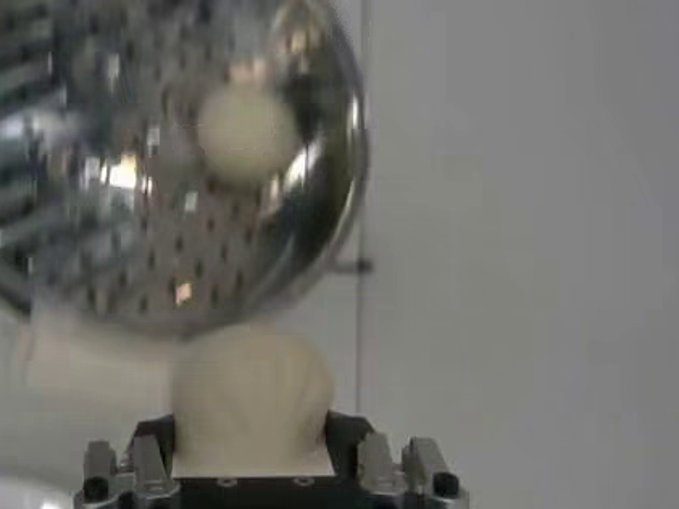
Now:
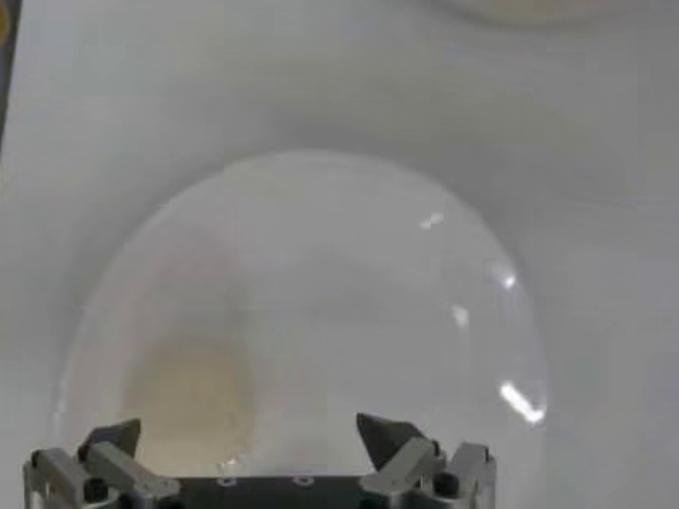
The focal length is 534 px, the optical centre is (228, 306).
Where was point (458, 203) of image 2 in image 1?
[67, 494]
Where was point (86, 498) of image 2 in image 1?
on the gripper
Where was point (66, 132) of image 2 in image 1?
out of view
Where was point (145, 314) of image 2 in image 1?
out of view
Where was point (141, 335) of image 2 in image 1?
out of view
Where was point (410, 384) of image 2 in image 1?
out of view
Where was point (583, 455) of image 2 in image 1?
out of view
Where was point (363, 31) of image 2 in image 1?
out of view
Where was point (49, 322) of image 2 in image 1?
out of view
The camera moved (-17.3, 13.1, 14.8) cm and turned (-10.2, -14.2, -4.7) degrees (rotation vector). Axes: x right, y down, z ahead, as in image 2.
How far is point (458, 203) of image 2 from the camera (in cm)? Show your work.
Match in image 1: (67, 494)
Lens distortion: small
Corrected for the turn = (67, 494) rotated by (10.2, 14.2, 4.7) degrees = (198, 379)
Parallax in x = 198 - 458 = -260 px
Pixels from centre = 198 - 228 = -30 px
Depth = (focal length · move right - pixels from centre · move ahead) / parallax = (534 · (-17.3) - (-30) · 14.8) / (-260) = (-9238.2 - (-444)) / (-260) = -8794.2 / (-260) = 33.8 cm
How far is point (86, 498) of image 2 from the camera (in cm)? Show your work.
Match in image 1: it moves with the camera, so can't triangulate
Estimated depth ≈ 14.8 cm
